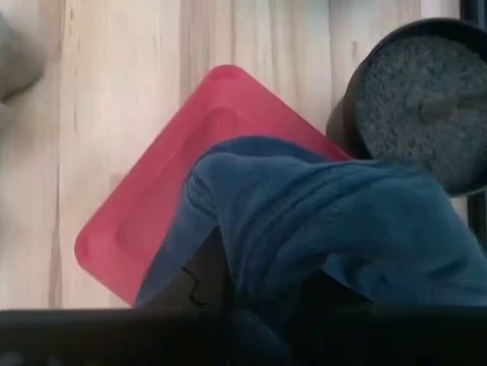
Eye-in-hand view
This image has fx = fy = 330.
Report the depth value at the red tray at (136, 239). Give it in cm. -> 29.1 cm or so.
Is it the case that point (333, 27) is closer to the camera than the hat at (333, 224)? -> no
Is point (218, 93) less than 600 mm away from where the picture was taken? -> yes
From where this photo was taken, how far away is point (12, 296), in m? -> It's 0.275 m away.
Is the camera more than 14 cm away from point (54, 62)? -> yes
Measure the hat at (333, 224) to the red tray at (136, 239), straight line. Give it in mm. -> That's roughly 232 mm.
